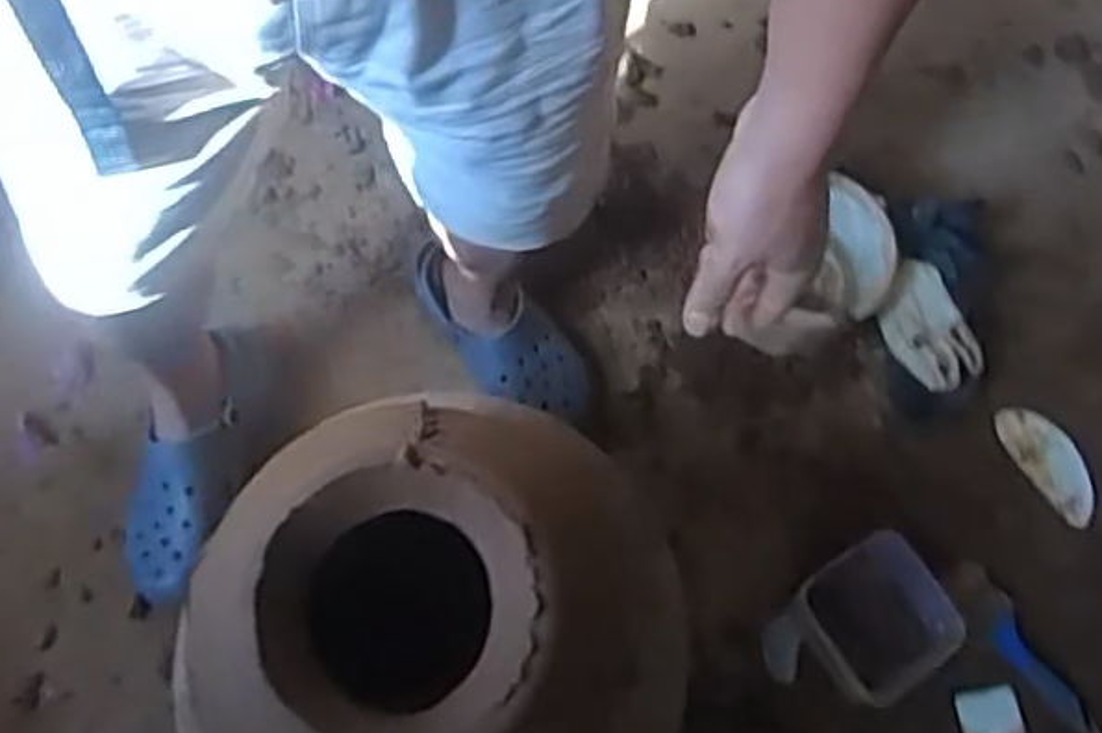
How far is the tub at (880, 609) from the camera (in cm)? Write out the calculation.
Endpoints: (835, 558), (925, 683)
True span ≈ 15.7 cm
Span in pixels = √((925 - 835)² + (683 - 558)²) = 154 px
Focal length ≈ 1110 px
Depth = focal length × true span / span in pixels = 1110 × 15.7 / 154 = 113.2 cm
